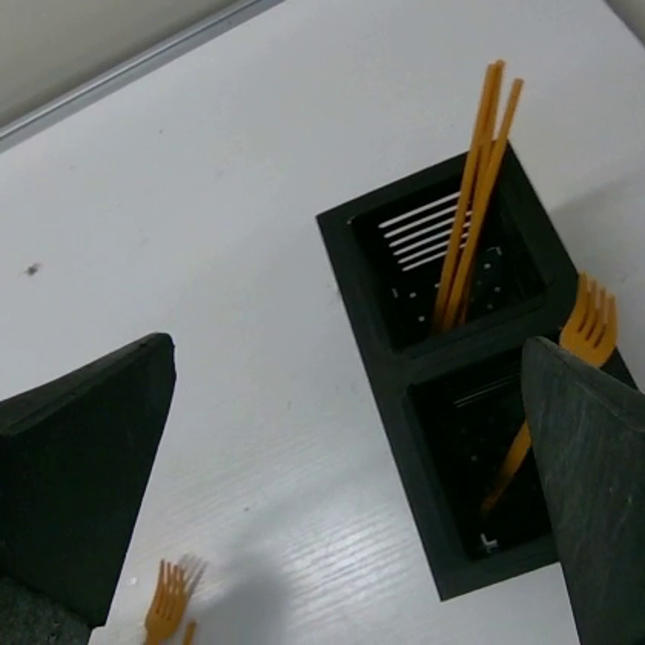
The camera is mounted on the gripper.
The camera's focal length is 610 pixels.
**How far away does the fork @ <178, 576> sit from the point where this was shot? Measure in mm. Tell me briefly.**
Depth: 389 millimetres.

**Is the black container @ <435, 444> positioned less than 73 millimetres from the arm's fingertips? (yes/no)**
No

**Is the fork @ <178, 576> sitting left or right of the fingertips? Tell me briefly.**
left

